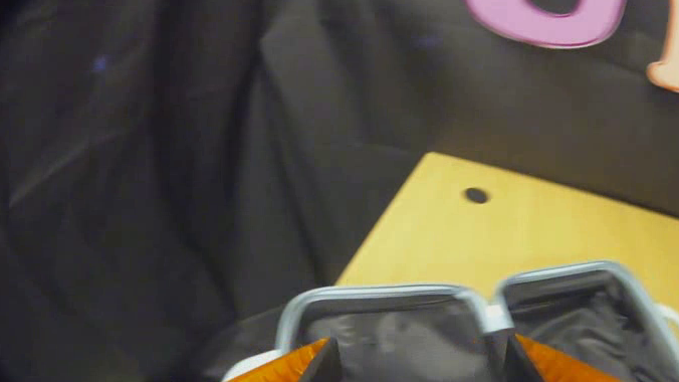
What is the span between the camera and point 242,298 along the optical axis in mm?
895

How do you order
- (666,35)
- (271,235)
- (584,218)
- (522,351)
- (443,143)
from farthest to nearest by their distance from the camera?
1. (271,235)
2. (443,143)
3. (584,218)
4. (666,35)
5. (522,351)

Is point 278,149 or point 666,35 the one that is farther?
point 278,149

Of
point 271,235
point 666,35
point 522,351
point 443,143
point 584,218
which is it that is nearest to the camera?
point 522,351

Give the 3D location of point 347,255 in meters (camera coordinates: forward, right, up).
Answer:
(1.048, 0.020, -0.242)

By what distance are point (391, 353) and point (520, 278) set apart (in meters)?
0.185

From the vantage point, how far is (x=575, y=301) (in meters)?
0.319

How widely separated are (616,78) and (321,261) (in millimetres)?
1013

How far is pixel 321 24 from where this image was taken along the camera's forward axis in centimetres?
61.5

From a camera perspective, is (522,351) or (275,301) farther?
(275,301)

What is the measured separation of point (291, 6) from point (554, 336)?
0.842 meters

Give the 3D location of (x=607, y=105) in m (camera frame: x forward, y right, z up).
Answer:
(0.410, 0.462, 0.194)

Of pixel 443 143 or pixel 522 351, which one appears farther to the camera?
pixel 443 143

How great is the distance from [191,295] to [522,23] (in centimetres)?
98.7

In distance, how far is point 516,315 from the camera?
0.330 meters

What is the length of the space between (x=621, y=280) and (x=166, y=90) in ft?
2.786

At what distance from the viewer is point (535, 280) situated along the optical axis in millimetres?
314

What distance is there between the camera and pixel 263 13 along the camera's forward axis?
64.1cm

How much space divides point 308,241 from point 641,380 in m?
0.947

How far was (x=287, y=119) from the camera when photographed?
2.590 feet

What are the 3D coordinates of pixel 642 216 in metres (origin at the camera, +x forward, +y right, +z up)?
(0.457, 0.636, -0.051)

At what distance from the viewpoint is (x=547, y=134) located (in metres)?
0.517

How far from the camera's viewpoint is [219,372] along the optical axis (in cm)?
84.5
